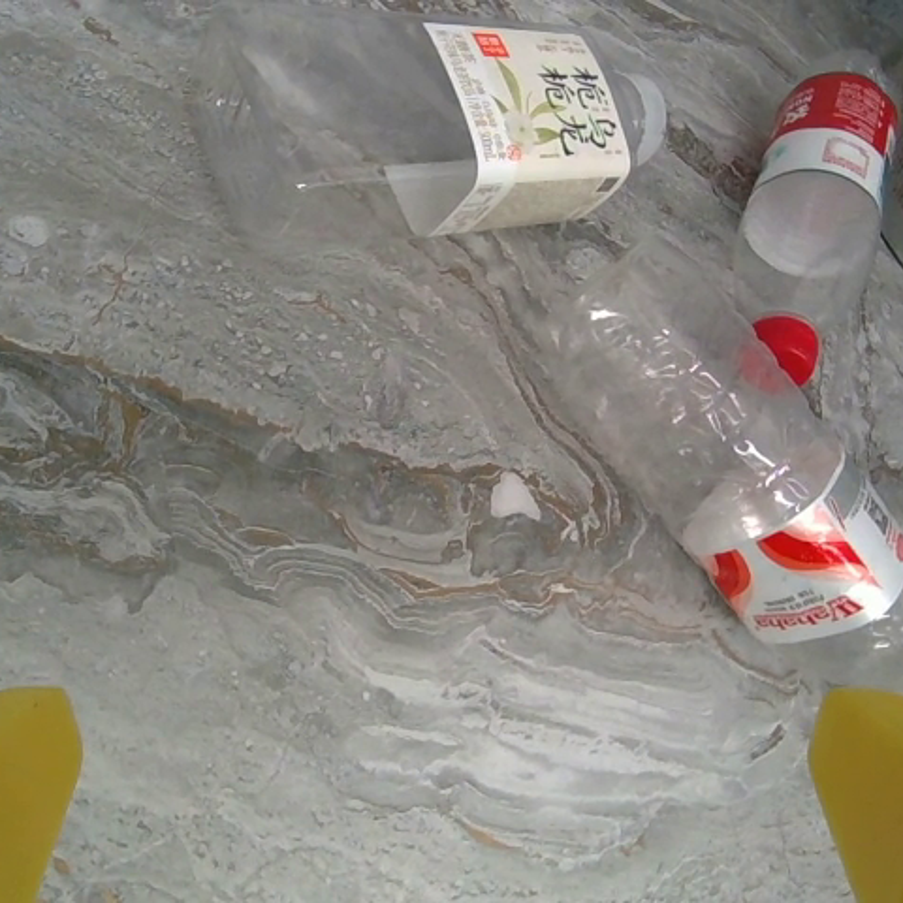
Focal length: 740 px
Is the claw currently positioned left of the red-labelled bottle located at <815, 179>?
1: No 2: Yes
2
Where is the red-labelled bottle located at <815, 179> relative to the white-labelled bottle located at <441, 123> in the image, left or right?
1: right 2: left
1
If the gripper travels 0.4 metres the way it's pointing, do its fingertips stop short of the point level with the red-labelled bottle located at <815, 179>?
1: Yes 2: No
2
